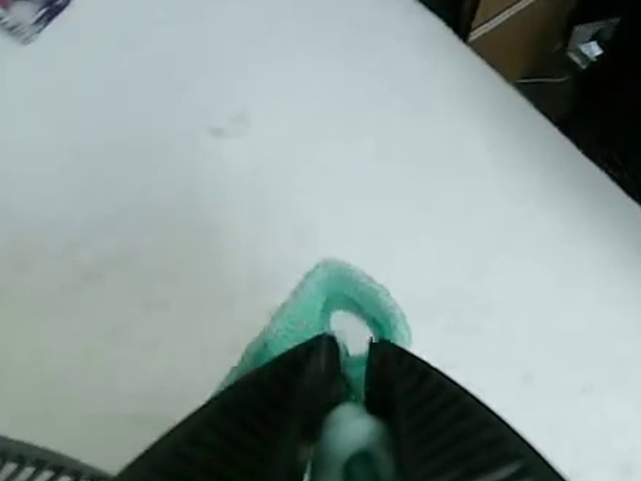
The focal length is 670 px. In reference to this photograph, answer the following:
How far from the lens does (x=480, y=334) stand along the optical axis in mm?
404

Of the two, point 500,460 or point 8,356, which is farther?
point 8,356

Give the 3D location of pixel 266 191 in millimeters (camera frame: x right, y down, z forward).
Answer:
(-34, -31, 431)

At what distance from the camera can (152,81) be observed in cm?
46.0

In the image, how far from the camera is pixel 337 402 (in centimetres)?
13.4

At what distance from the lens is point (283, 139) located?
1.491 feet

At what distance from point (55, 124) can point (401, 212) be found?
0.22m

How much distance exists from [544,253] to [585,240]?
3.6 cm

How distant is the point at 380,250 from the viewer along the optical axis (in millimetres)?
423

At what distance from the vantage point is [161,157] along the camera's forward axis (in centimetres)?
43.0

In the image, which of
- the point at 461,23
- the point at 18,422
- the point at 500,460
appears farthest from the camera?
the point at 461,23

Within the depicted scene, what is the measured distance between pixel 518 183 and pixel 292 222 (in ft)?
0.56

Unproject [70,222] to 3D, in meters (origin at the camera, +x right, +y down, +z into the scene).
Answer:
(-0.140, -0.010, 0.396)

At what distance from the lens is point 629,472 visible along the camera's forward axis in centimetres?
37.4

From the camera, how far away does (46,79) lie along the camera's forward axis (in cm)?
44.4

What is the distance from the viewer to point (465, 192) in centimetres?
46.0

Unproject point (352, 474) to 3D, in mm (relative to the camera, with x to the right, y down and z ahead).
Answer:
(6, 43, 124)

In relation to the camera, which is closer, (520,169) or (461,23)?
(520,169)

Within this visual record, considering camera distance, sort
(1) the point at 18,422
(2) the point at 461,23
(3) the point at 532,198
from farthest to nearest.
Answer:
(2) the point at 461,23 → (3) the point at 532,198 → (1) the point at 18,422

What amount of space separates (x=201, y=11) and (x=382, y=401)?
436mm

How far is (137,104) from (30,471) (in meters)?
0.32

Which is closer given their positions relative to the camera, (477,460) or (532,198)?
(477,460)

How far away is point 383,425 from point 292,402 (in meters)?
0.02
